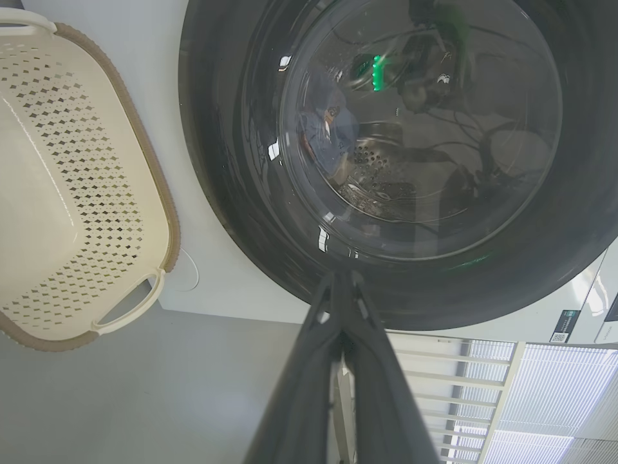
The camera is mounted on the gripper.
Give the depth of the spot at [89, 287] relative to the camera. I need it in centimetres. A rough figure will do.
38 centimetres
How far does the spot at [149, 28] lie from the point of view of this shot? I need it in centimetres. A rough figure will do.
32 centimetres
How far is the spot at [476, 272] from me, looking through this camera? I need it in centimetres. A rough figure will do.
35 centimetres
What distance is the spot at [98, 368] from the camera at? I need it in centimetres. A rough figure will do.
53 centimetres
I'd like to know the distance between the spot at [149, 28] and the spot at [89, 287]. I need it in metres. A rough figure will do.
0.29 metres
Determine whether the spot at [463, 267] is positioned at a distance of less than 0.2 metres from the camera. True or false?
false
